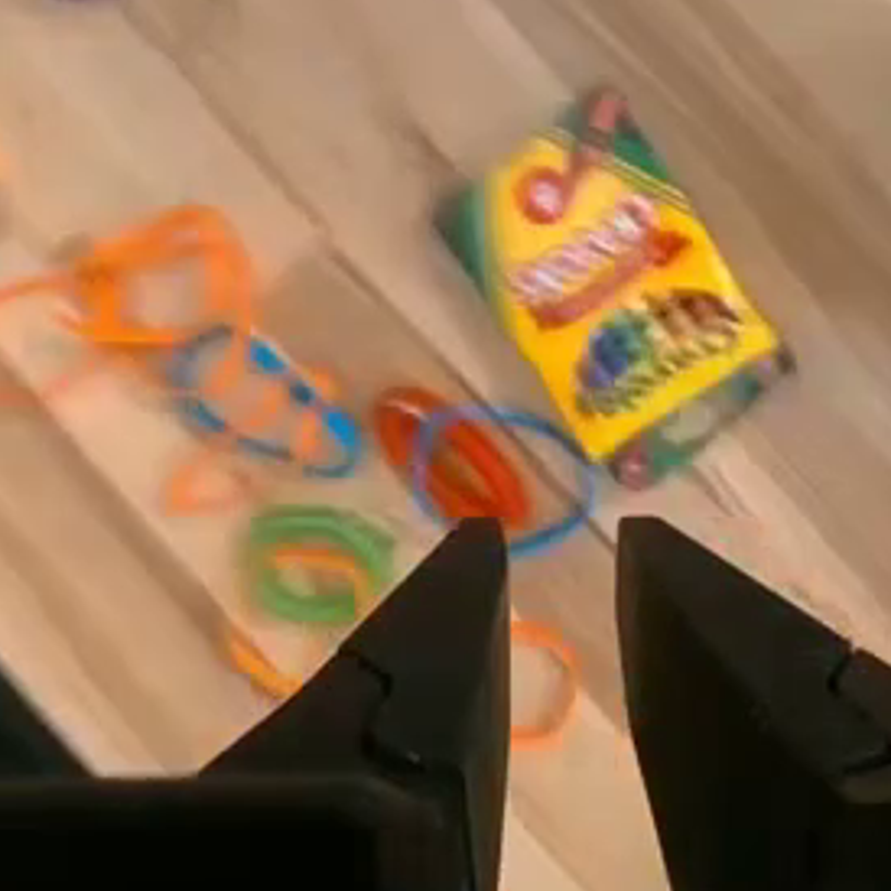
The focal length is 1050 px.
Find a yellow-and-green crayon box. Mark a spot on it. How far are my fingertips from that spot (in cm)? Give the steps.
Where the fingertips would meet: pixel (582, 547), depth ≈ 10.9 cm
Yellow-and-green crayon box: pixel (577, 239), depth ≈ 32.9 cm
Forward = object depth − fingertip depth = 32.9 − 10.9 = 22.0 cm
Right of the fingertips ≈ 2.0 cm
Down from the fingertips ≈ -5.9 cm
Distance = √(forward² + right² + down²) = √(22.0² + 2.0² + (-5.9)²) = 22.9 cm
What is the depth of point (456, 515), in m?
0.363
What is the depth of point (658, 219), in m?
0.323
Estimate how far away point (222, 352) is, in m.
0.374
